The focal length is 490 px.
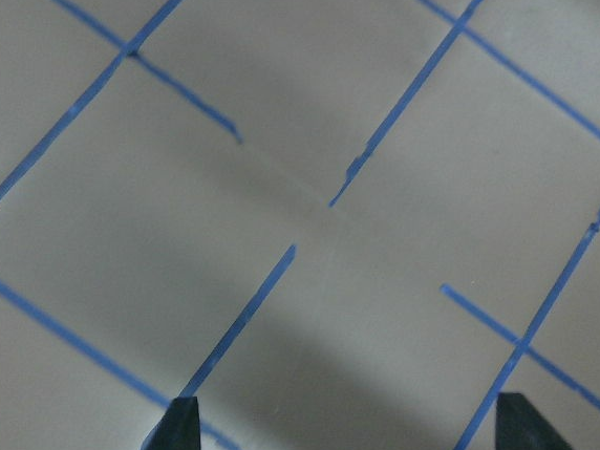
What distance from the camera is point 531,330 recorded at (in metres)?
0.48

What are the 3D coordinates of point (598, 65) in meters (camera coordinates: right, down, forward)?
(0.317, -0.169, 0.509)

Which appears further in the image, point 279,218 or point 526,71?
point 526,71

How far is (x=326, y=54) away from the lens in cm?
47.5

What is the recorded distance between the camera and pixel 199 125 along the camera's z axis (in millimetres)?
456

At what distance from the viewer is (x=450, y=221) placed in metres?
0.48

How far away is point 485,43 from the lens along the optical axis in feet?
1.63

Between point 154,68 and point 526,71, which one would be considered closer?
point 154,68

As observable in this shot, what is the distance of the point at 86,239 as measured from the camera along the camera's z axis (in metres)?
0.44

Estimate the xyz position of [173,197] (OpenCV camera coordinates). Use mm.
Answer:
(-116, -25, 447)

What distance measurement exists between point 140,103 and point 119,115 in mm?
22

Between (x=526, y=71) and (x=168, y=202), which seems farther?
(x=526, y=71)

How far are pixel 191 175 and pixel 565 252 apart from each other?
1.245ft

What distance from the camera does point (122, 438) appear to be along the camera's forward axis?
16.76 inches

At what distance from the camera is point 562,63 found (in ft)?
1.66

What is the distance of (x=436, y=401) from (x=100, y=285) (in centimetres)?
33.0

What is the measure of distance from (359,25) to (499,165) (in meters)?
0.20

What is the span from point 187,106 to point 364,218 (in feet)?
0.65

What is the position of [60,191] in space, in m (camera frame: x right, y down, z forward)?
(-0.214, -0.030, 0.437)

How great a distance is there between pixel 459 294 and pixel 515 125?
0.18m

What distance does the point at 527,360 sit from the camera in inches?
18.69
